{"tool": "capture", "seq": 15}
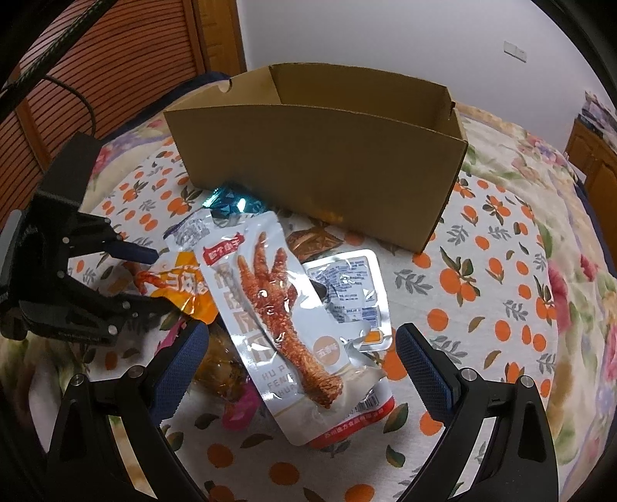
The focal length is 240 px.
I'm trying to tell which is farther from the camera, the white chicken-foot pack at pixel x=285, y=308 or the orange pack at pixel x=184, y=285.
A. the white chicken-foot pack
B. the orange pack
B

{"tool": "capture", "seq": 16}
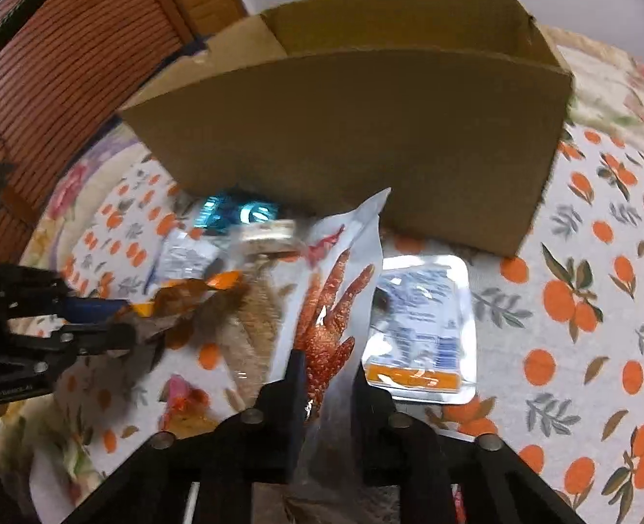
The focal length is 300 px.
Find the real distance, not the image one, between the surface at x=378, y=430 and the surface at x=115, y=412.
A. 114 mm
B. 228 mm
B

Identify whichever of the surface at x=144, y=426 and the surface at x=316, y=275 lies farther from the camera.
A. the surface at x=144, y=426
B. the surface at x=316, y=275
A

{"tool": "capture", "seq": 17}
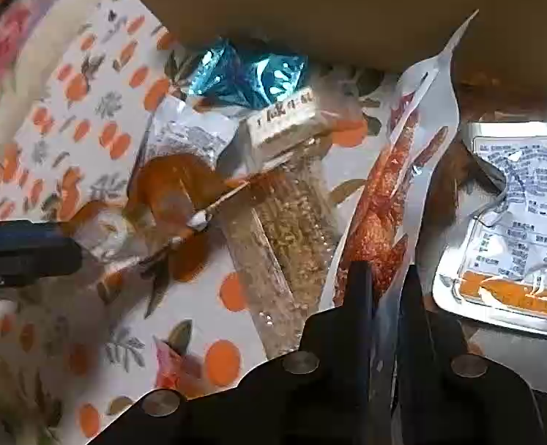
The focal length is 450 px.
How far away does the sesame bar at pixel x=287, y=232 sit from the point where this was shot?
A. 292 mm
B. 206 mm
B

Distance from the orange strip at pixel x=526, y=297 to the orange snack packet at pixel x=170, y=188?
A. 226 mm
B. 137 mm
B

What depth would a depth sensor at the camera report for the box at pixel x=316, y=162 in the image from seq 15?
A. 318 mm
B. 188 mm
B

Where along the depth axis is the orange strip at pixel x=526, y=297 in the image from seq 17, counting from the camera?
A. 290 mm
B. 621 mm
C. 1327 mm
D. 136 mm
D

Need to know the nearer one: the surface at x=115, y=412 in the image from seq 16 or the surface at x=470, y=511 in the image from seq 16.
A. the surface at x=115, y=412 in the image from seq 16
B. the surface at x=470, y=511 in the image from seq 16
B

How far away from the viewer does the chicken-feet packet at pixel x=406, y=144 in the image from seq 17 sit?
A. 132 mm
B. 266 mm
A

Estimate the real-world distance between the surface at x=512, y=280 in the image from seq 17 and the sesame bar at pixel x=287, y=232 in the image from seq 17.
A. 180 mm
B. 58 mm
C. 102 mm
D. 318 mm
C

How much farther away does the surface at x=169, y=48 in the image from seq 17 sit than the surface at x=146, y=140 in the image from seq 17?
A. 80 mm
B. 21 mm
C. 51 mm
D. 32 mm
C

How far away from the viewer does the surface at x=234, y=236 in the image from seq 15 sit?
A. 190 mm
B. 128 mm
A

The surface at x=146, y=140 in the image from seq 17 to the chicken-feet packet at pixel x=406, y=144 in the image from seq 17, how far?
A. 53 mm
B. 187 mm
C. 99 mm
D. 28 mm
B

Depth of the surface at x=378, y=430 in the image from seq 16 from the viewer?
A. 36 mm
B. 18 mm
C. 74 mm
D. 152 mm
C

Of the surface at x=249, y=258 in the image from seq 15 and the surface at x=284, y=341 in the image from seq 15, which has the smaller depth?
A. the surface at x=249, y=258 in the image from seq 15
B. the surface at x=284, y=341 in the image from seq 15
B

